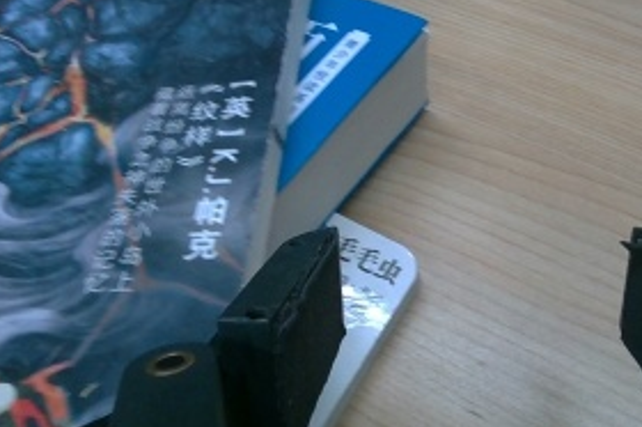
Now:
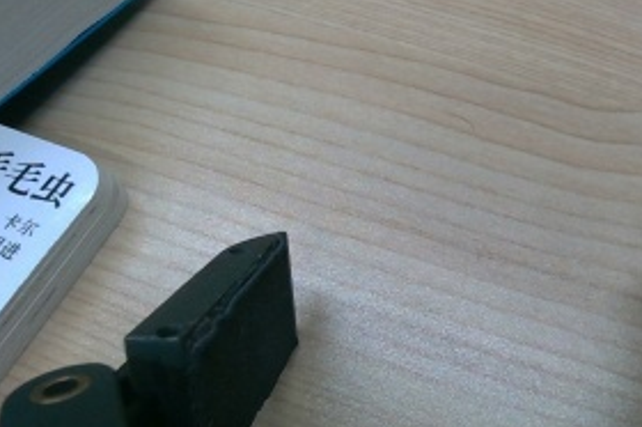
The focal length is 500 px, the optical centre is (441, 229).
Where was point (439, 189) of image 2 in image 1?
out of view
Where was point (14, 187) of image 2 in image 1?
[362, 266]
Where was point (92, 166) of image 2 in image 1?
[411, 256]
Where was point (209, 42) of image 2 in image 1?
[465, 157]
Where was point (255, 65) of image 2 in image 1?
[501, 180]
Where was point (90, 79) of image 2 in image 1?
[381, 178]
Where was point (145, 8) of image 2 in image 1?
[415, 123]
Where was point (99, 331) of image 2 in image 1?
[411, 374]
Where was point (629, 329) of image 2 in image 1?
out of view
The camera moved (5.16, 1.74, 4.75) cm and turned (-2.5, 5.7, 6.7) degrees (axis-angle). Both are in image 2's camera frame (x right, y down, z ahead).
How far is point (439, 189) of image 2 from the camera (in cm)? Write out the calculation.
In image 1: out of view, so can't triangulate
Depth by eye ≈ 11.7 cm
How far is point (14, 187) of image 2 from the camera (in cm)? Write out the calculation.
In image 1: (362, 266)
Lens distortion: small
Without the rotation = (362, 266) rotated by (2.5, -5.7, -6.7) degrees = (314, 257)
Parallax in x = 314 - 14 = 300 px
Pixels from centre = 314 - 441 = -127 px
Depth = (focal length · move right - pixels from centre · move ahead) / parallax = (500 · 5.16 - (-127) · 4.75) / 300 = (2580 - (-603.25)) / 300 = 3183.25 / 300 = 10.6 cm
